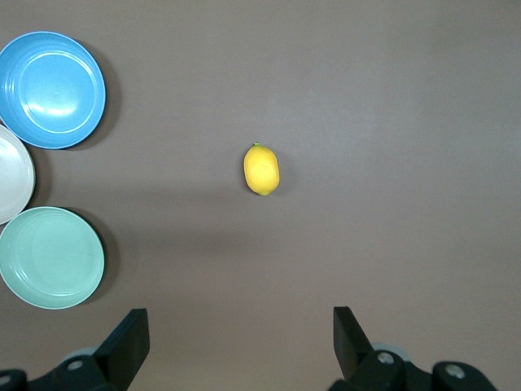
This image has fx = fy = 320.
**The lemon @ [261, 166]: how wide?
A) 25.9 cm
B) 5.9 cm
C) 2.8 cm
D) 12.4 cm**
B

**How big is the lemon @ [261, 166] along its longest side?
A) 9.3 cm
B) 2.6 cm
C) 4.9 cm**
A

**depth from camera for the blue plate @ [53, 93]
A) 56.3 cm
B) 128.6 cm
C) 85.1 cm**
A

